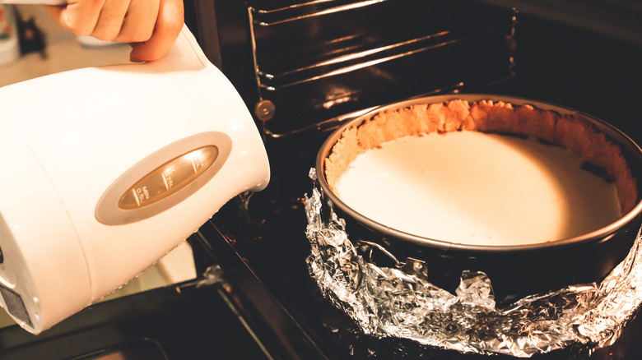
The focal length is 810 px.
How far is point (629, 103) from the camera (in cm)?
64.7
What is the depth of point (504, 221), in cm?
55.1
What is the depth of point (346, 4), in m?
0.609
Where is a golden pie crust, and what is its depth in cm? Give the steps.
Pixel: (493, 124)
Endpoints: (347, 129), (619, 146)
Apparent span = √((619 - 347)² + (146 - 129)²) = 273 px
True span ≈ 21.0 cm
Depth = focal length × true span / apparent span = 810 × 21.0 / 273 = 62.3 cm
